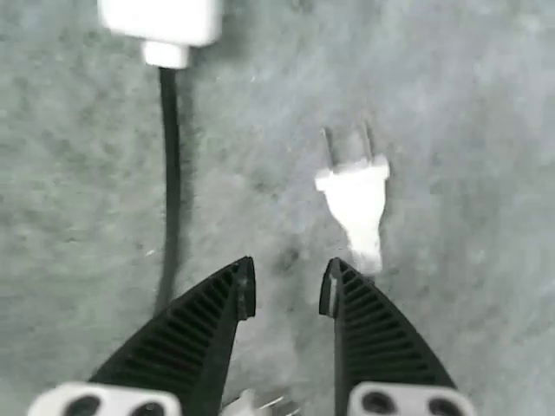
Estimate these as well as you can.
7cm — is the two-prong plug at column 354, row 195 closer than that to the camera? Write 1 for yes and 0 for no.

0

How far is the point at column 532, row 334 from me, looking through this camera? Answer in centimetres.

That's 18.6cm.

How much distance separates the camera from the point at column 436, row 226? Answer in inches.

Depth: 6.2in.

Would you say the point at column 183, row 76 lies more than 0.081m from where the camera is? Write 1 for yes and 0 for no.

1

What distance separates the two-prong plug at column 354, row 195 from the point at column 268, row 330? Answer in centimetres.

About 7.6cm.

